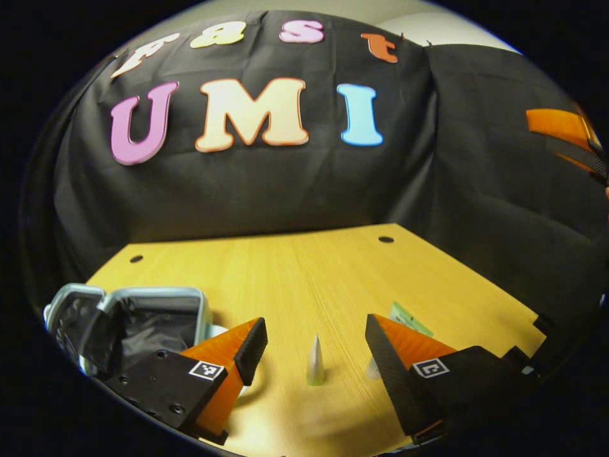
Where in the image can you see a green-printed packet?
[410,320]

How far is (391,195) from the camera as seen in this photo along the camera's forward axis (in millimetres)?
747

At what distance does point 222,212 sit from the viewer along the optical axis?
2.026 ft

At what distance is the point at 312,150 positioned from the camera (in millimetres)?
603

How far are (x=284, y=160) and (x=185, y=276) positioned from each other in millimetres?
472

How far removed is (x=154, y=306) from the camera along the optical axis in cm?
26.4

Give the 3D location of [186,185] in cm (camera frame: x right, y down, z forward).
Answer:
(-37.0, -15.2, 54.5)

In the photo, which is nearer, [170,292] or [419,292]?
[170,292]

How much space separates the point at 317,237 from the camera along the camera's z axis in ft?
2.188

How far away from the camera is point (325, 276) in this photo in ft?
1.479

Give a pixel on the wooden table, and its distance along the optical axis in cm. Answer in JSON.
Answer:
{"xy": [303, 280], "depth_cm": 43.9}

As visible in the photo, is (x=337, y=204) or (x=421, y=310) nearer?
(x=421, y=310)

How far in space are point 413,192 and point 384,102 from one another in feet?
1.428

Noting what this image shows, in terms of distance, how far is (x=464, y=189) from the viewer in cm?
61.6

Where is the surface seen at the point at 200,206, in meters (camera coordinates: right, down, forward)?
(-0.333, -0.080, 0.588)

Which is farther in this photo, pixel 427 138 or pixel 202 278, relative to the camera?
pixel 427 138

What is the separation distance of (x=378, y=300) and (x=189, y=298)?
13.63 inches

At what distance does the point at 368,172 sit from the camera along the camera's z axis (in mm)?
678

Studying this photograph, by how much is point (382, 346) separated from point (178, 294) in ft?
1.025
